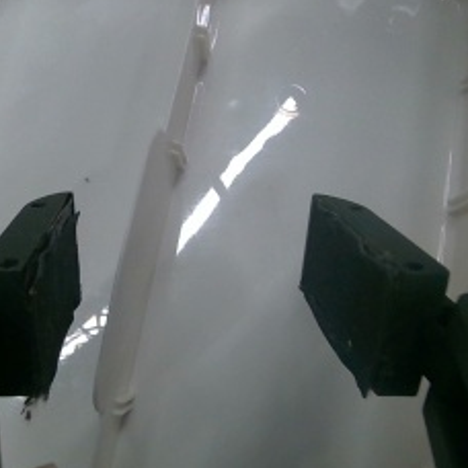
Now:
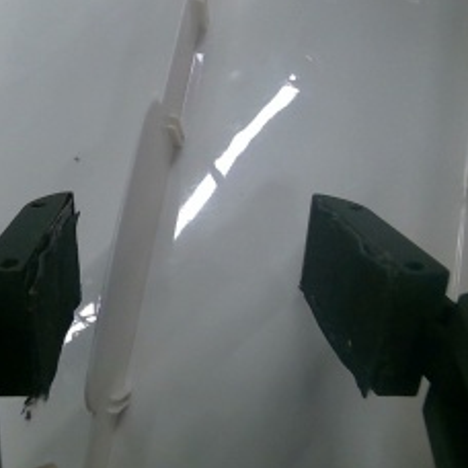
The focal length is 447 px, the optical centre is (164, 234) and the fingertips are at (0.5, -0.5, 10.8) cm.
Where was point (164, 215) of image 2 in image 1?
[166, 234]
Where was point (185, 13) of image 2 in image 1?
[188, 48]
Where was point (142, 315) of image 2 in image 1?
[147, 323]
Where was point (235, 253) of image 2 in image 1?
[233, 267]
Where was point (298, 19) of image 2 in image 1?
[292, 53]
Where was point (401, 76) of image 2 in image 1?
[386, 106]
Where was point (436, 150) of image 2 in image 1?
[418, 175]
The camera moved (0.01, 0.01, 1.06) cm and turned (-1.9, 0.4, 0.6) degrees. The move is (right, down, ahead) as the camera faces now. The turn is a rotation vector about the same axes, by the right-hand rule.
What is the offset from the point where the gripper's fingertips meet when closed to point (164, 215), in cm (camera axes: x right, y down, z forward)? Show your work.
In image 1: (166, 234)
Lens distortion: small
With the camera's turn undone = (166, 234) rotated by (1.9, -0.4, -0.6) degrees = (163, 219)
Disparity in y = 219 - 215 = 4 px, too small to triangulate
Depth by eye ≈ 12.7 cm
Right of the camera = (x - centre x) * depth / focal length = (164 - 164) * 12.7 / 447 = 0.0 cm
Down from the camera = (y - centre y) * depth / focal length = (215 - 234) * 12.7 / 447 = -0.5 cm
From the fingertips = (right, down, depth) - fingertips = (0.0, -0.5, 12.7) - (0.5, -0.5, 10.8) = (-0.5, 0.0, 1.9) cm
Between the fingers? no
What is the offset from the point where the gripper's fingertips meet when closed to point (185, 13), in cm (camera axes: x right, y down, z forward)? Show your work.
In image 1: (188, 48)
Lens distortion: small
With the camera's turn undone = (188, 48) rotated by (1.9, -0.4, -0.6) degrees = (183, 30)
Disparity in y = 30 - 13 = 17 px
Pixels from centre = 30 - 234 = -204 px
Depth = (focal length * move down - pixels from centre * move ahead) / disparity = (447 * 0.01 - (-204) * 1.06) / 17 = (4.47 - (-216.24)) / 17 = 220.71 / 17 = 13.0 cm
Right of the camera = (x - centre x) * depth / focal length = (185 - 164) * 13.0 / 447 = 0.6 cm
Down from the camera = (y - centre y) * depth / focal length = (13 - 234) * 13.0 / 447 = -6.4 cm
From the fingertips = (right, down, depth) - fingertips = (0.6, -6.4, 13.0) - (0.5, -0.5, 10.8) = (0.1, -5.9, 2.2) cm
Between the fingers? no
